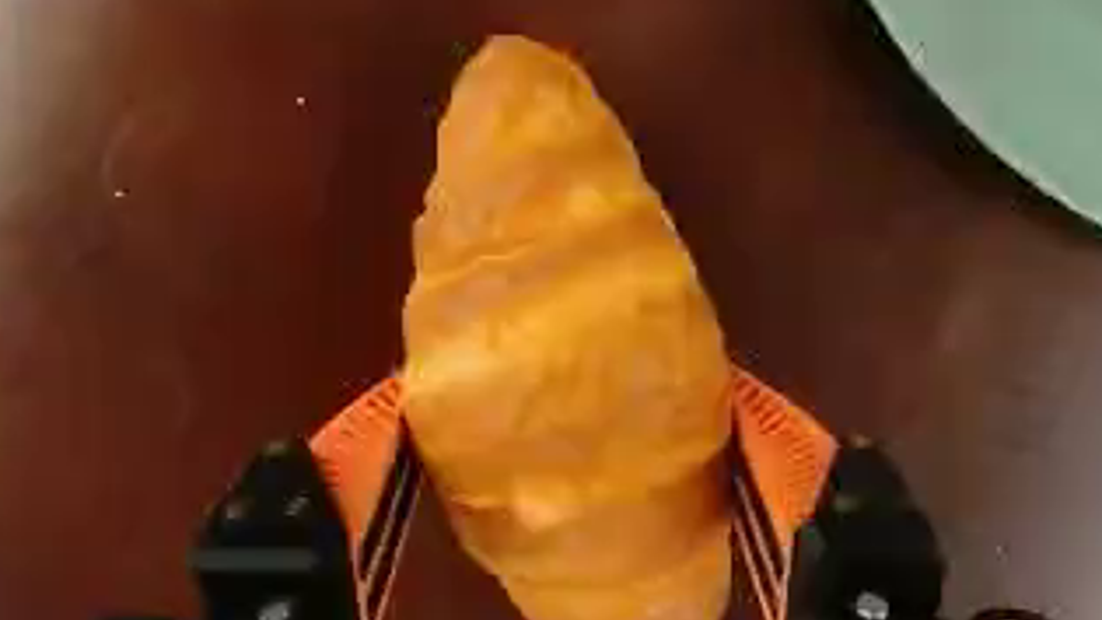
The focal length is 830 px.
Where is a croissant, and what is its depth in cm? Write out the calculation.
Location: (561, 334)
Edges: (407, 369), (729, 369)
Span in pixels = 729 - 407 = 322 px
Actual span: about 6.2 cm
Distance = focal length * actual span / span in pixels = 830 * 6.2 / 322 = 16.0 cm
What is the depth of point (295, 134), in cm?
19.3
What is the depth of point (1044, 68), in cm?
18.2
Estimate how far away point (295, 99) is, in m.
0.192
